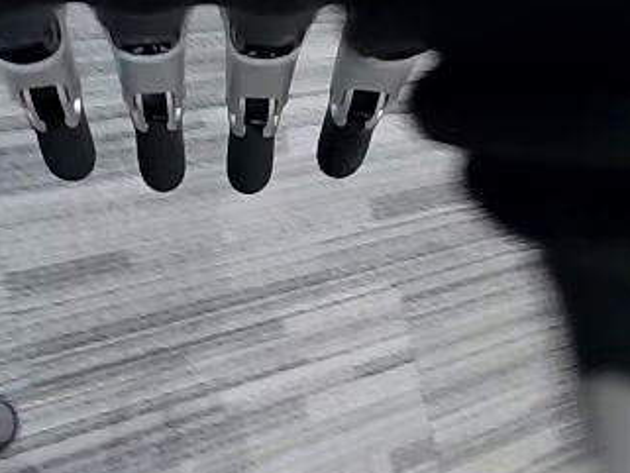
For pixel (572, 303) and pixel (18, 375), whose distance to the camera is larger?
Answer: Pixel (18, 375), I'd say.
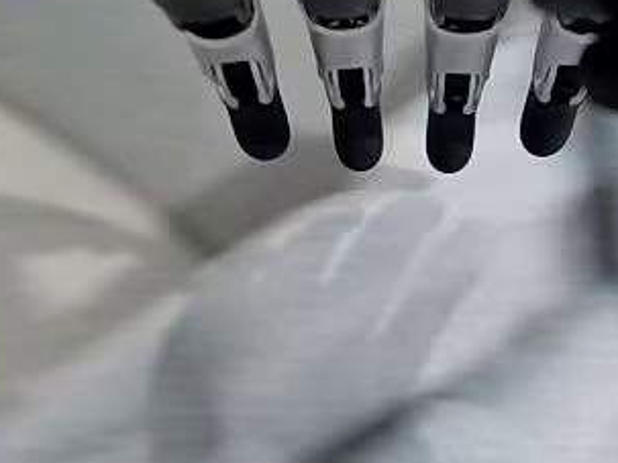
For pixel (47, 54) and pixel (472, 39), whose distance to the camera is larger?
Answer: Pixel (47, 54), I'd say.
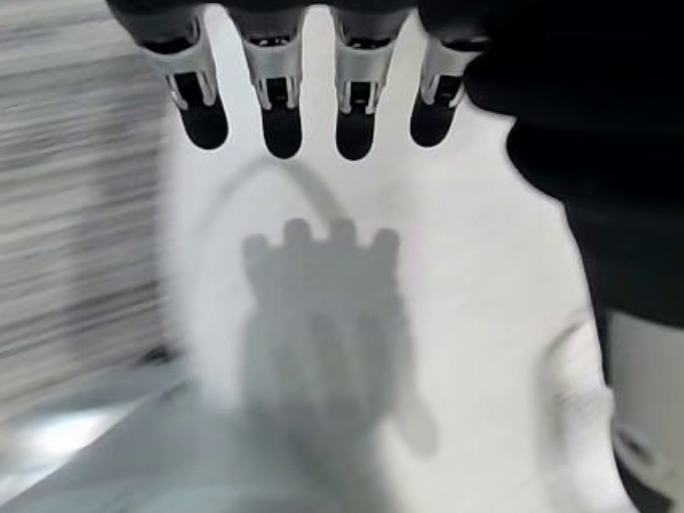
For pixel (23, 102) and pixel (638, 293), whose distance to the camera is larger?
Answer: Pixel (23, 102), I'd say.
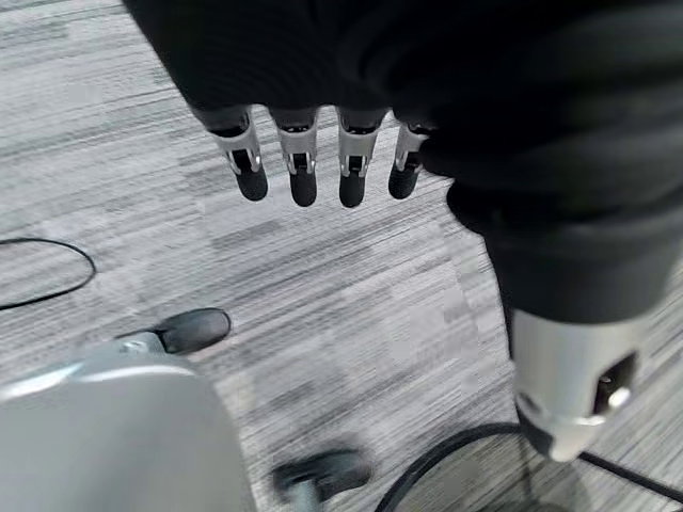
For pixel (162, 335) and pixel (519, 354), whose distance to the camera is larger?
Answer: Pixel (162, 335), I'd say.
